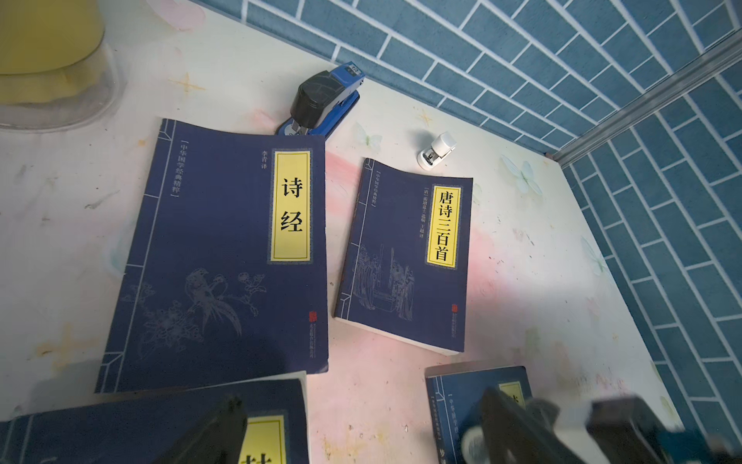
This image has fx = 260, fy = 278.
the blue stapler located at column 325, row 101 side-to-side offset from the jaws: 1.3 in to the left
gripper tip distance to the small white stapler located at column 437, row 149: 12.2 in
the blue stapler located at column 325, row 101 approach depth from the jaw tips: 7.7 in
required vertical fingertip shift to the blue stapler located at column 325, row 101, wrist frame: 3.6 in up
